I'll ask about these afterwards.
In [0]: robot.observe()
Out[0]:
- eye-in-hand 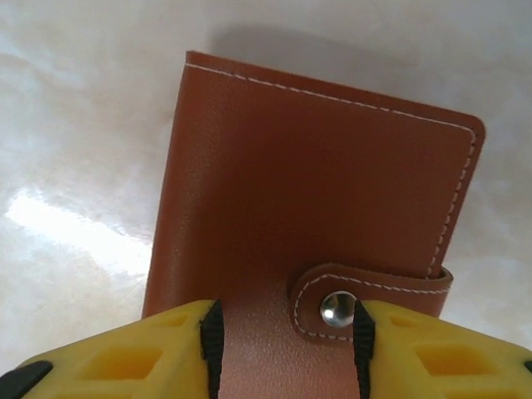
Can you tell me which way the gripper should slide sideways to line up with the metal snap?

right

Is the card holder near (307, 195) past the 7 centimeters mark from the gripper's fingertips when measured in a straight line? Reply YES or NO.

NO

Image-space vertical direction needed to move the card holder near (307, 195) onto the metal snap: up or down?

down

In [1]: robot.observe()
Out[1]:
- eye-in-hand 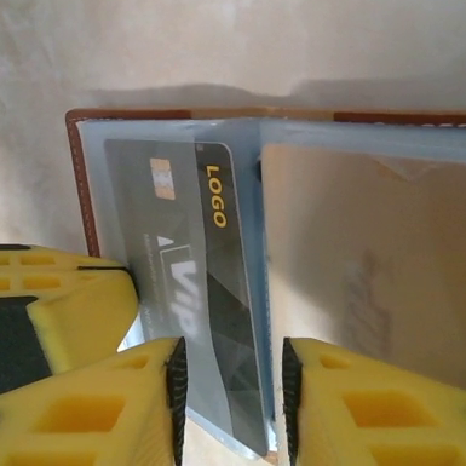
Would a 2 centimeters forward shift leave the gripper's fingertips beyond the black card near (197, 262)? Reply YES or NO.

NO

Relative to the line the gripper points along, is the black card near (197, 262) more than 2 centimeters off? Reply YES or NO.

NO

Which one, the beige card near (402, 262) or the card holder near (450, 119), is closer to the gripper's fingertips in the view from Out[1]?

the beige card

